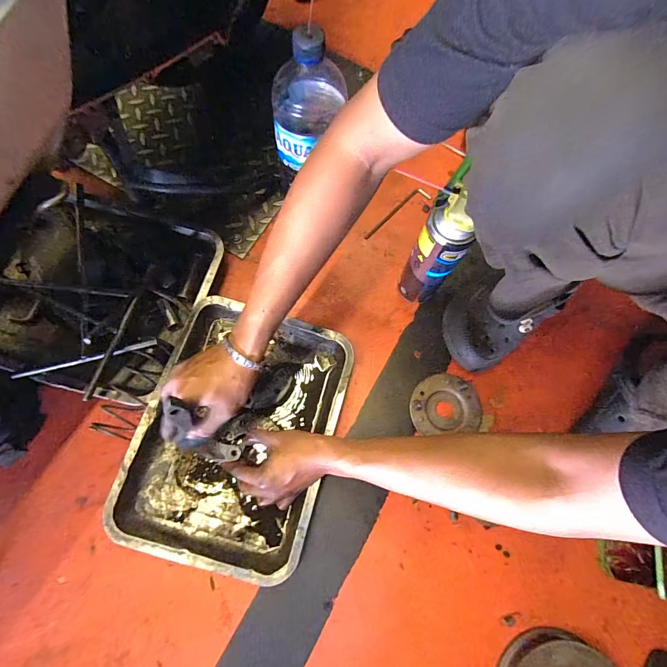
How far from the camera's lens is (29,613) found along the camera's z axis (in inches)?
18.70

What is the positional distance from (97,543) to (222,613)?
0.20m

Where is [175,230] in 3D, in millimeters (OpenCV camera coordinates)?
(-262, -171, 600)

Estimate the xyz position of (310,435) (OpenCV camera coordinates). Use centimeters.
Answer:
(-3.0, 13.3, 46.9)

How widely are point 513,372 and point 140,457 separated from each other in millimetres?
583

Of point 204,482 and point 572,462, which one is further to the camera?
point 204,482

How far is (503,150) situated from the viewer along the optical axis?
0.22 meters

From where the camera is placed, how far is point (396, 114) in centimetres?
28.6

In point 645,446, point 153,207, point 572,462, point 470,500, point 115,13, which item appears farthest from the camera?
point 153,207

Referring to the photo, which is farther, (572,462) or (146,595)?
(146,595)

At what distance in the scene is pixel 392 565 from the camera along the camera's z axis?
1.660 ft

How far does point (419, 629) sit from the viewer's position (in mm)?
493

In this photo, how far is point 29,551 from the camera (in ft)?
1.62

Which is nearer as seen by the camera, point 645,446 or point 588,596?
point 645,446

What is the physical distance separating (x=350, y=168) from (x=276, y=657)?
1.974 feet

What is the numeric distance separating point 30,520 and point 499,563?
662 mm

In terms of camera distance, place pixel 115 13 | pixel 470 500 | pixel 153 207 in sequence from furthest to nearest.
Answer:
pixel 153 207, pixel 115 13, pixel 470 500

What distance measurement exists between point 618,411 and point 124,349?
70.6 centimetres

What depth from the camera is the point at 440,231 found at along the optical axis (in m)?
0.44

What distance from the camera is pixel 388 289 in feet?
2.06

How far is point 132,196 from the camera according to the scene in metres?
0.61

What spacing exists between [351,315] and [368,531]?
32.7cm

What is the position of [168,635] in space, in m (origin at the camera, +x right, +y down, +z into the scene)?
(-0.217, 0.398, 0.476)
